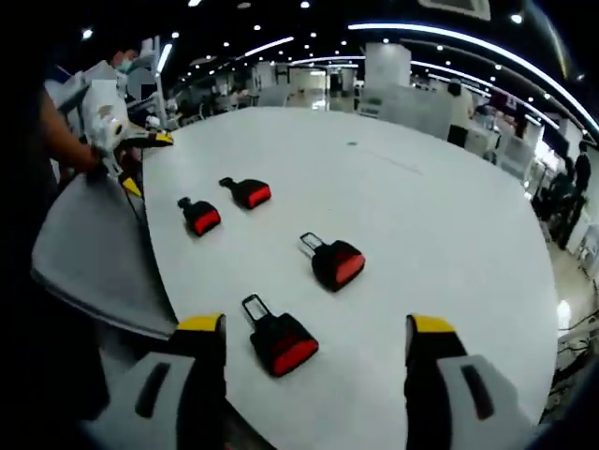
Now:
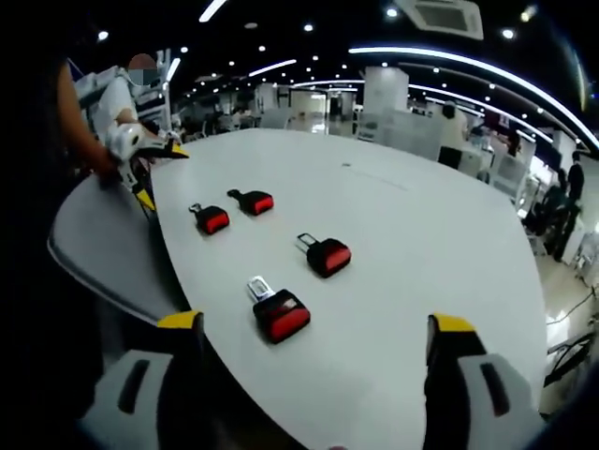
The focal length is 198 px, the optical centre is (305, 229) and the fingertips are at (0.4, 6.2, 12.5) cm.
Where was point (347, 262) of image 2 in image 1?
[360, 270]
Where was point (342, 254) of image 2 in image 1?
[354, 263]
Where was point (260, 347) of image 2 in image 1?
[263, 379]
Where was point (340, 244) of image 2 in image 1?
[351, 248]
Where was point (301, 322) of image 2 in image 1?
[308, 353]
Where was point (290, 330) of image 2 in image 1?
[295, 363]
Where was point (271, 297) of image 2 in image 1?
[272, 324]
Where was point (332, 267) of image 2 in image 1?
[343, 279]
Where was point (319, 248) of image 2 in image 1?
[327, 255]
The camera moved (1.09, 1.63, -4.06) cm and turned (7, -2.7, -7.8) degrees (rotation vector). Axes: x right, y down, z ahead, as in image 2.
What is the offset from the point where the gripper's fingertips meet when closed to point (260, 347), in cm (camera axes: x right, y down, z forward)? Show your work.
Same point in image 1: (263, 379)
Lens distortion: too large to triangulate
Estimated depth ≈ 17.8 cm
Right of the camera ≈ -4.7 cm
Down from the camera ≈ 12.3 cm
Offset = (right, down, depth) - fingertips = (-4.7, 12.3, 17.8) - (0.4, 6.2, 12.5) = (-5.1, 6.1, 5.3) cm
Between the fingers? no
